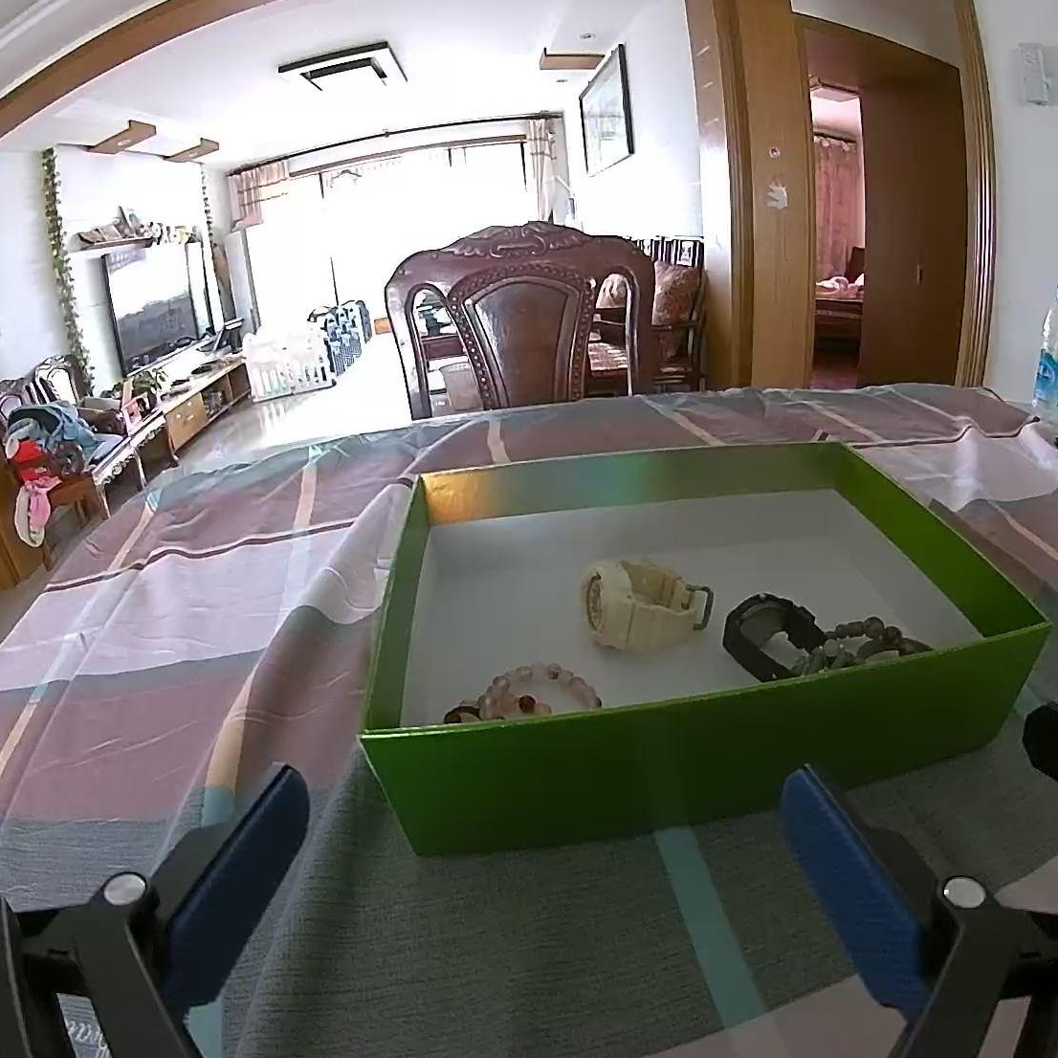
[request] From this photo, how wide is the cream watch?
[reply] 69mm
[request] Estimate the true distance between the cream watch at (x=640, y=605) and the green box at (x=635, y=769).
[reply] 107mm
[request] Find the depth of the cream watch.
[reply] 280mm
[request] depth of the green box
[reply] 190mm
